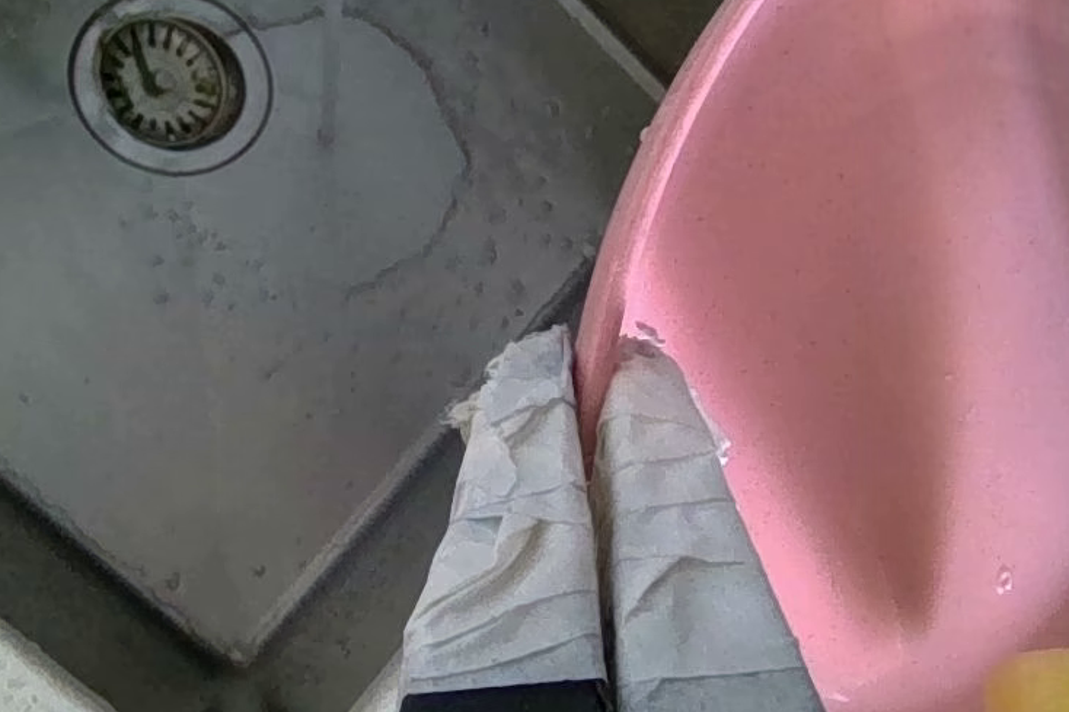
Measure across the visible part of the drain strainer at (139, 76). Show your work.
Physical size ≈ 11.8 cm
Edges: (70, 65), (269, 98)
Size in the image = √((269 - 70)² + (98 - 65)²) = 202 px
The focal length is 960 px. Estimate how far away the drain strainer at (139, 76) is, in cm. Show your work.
Distance = focal length × physical size / size in the image = 960 × 11.8 / 202 = 56.1 cm
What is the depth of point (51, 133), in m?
0.562
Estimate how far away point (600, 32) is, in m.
0.641
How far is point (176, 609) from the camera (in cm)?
54.3
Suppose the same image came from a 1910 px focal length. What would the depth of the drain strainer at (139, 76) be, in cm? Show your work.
Distance = focal length × physical size / size in the image = 1910 × 11.8 / 202 = 111.6 cm
